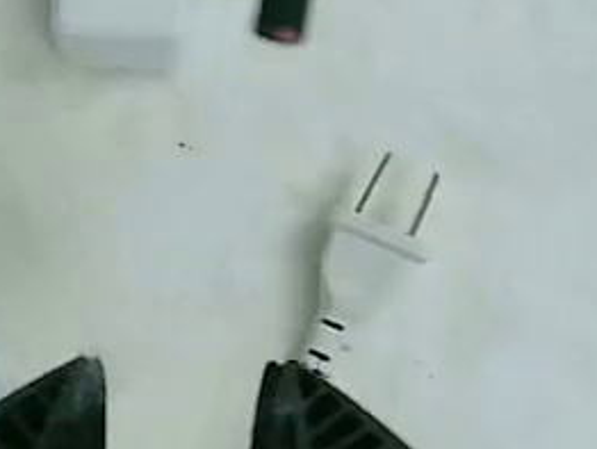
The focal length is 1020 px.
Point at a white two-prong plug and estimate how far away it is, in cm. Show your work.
Position in the image: (372, 251)
Edge pixels: (325, 257), (405, 275)
Apparent size = sqrt((405 - 325)^2 + (275 - 257)^2) = 82 px
Actual size ≈ 1.8 cm
Distance = focal length * actual size / apparent size = 1020 * 1.8 / 82 = 22.4 cm
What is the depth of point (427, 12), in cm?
23.9
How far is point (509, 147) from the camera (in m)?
0.23
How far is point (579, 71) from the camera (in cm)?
23.7
